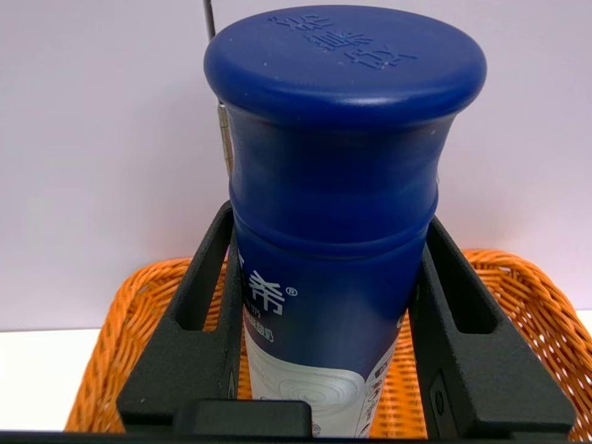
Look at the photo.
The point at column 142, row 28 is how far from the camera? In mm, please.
Looks like 198mm.
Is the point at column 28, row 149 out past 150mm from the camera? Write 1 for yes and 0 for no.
1
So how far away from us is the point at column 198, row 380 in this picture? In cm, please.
Somewhere near 6.7cm.
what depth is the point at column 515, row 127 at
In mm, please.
Its depth is about 241mm.
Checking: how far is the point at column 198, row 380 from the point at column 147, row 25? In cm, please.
Looks like 19.0cm.
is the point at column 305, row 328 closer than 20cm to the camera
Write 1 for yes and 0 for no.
1
